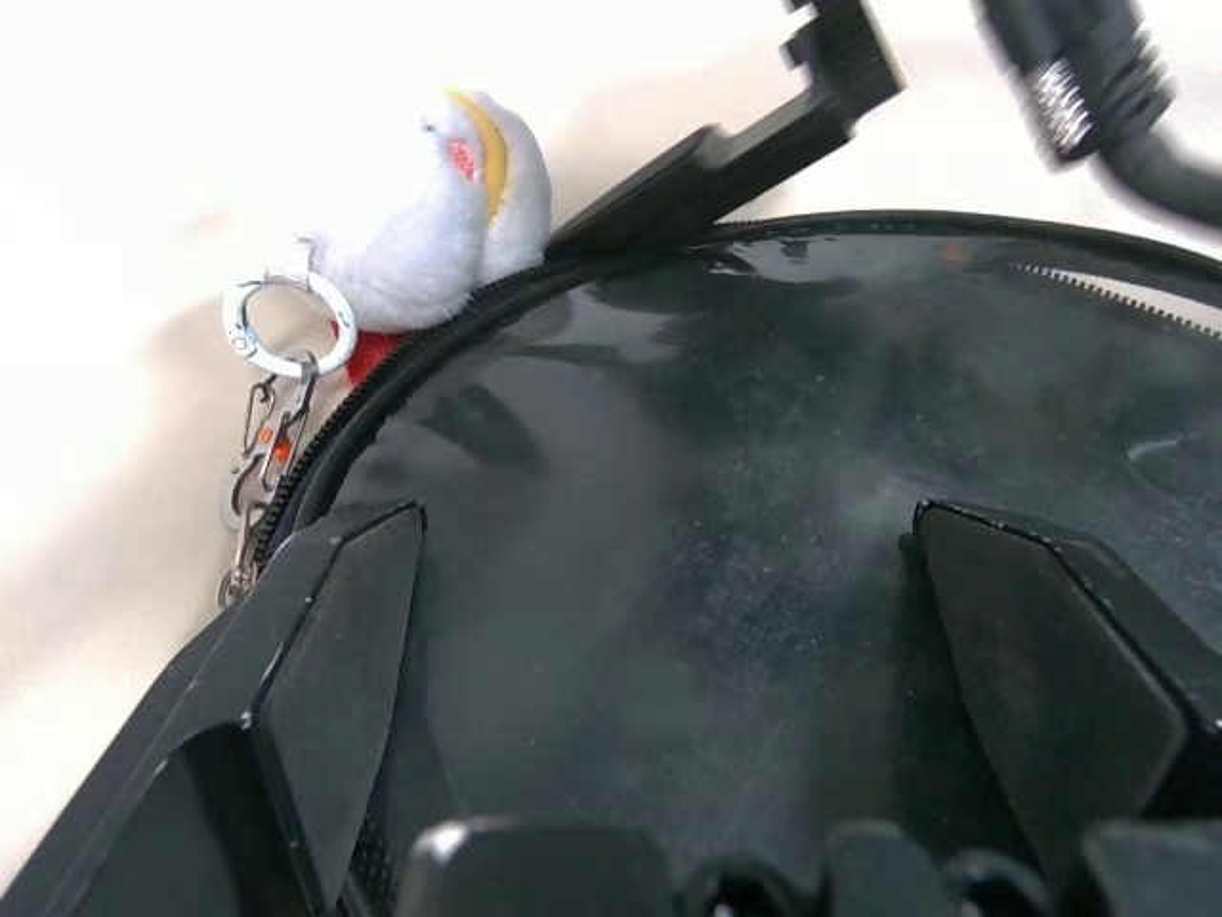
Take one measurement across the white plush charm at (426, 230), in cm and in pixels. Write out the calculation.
Physical size ≈ 3.1 cm
Edges: (370, 144), (468, 296)
Size in pixels = sqrt((468 - 370)^2 + (296 - 144)^2) = 181 px
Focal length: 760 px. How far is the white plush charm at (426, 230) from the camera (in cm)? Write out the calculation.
Depth = focal length * physical size / size in pixels = 760 * 3.1 / 181 = 13.0 cm
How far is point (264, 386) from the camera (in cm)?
14.0
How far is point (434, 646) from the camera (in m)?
0.10
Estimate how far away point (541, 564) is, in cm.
10.5
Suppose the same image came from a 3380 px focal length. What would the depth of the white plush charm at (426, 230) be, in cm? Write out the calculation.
Depth = focal length * physical size / size in pixels = 3380 * 3.1 / 181 = 57.9 cm
